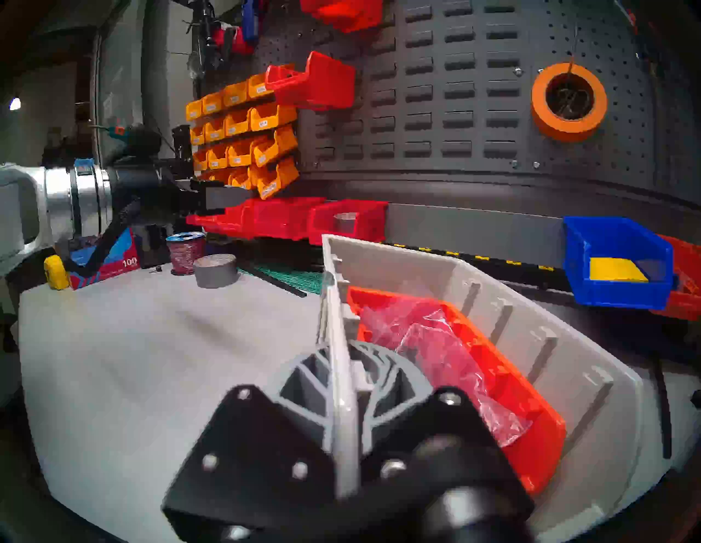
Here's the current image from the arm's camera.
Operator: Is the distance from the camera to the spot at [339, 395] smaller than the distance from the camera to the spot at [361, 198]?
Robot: Yes.
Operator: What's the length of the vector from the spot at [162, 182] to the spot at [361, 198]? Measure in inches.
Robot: 17.1 inches.
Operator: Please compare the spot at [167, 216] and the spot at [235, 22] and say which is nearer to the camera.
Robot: The spot at [167, 216].
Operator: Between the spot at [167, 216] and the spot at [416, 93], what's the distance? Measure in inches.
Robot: 18.2 inches.
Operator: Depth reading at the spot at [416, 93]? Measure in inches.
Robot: 18.2 inches.
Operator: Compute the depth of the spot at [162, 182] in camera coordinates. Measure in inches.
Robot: 10.3 inches.
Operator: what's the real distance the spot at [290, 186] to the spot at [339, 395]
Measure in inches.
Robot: 27.5 inches.
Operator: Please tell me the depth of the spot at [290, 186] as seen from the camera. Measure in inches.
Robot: 27.9 inches.
